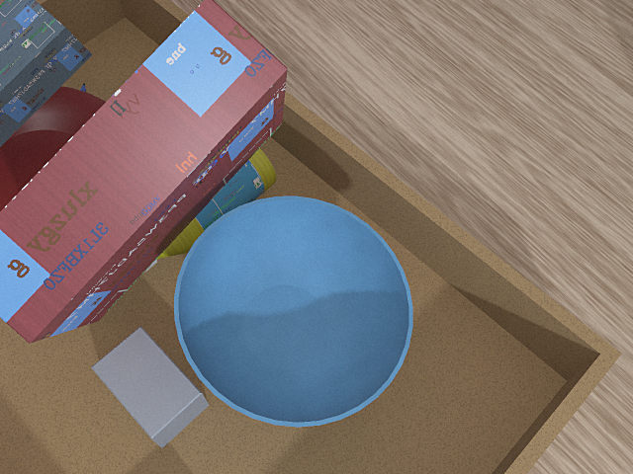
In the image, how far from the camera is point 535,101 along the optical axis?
26.88 inches

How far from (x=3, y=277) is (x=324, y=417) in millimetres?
222

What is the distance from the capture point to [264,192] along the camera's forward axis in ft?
2.061

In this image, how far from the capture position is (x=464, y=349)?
0.558 m

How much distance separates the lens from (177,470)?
51.2 centimetres

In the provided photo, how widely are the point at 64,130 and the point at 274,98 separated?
0.949ft

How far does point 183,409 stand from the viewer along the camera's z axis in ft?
1.623

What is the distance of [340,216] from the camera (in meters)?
0.512

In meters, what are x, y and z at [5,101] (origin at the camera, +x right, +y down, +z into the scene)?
(-0.249, -0.109, 0.534)

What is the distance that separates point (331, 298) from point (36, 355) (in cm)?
25.0

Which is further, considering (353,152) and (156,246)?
(353,152)

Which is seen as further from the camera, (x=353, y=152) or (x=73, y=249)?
(x=353, y=152)

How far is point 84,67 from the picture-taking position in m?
0.698

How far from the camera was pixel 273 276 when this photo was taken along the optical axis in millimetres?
536

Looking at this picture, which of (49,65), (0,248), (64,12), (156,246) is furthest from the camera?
(64,12)

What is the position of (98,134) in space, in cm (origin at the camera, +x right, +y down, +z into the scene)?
(-12.9, -6.1, 39.6)

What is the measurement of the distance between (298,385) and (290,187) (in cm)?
20.5
